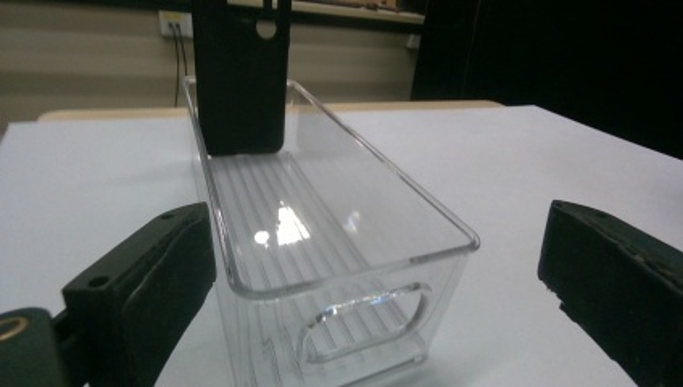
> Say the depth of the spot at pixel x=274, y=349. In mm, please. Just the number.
127
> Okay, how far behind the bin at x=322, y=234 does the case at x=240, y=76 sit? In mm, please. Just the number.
49
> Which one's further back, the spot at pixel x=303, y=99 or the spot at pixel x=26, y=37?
spot at pixel x=26, y=37
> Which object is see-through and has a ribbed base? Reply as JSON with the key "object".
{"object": "clear plastic bin"}
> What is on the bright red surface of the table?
The table surface is white, not red; a clear bin is on it.
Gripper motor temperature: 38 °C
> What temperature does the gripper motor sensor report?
The gripper motor sensor reports 38 °C.
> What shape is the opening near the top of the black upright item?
Round
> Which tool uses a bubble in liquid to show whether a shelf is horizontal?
A spirit level
